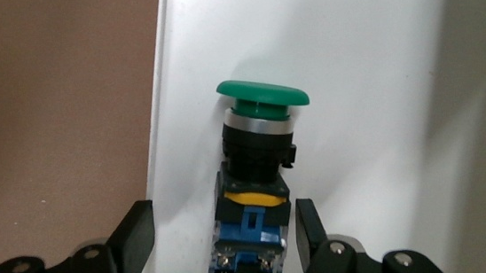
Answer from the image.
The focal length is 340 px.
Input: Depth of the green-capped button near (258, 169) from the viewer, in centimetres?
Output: Maybe 13.6 cm.
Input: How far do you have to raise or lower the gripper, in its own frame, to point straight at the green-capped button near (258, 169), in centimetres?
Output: Jog 3.1 cm up.
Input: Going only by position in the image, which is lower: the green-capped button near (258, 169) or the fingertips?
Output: The fingertips are lower in the image.
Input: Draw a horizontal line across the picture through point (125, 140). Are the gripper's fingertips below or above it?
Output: In the picture, the gripper's fingertips are below point (125, 140).
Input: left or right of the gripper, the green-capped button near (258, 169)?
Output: Pretty sure it's right.
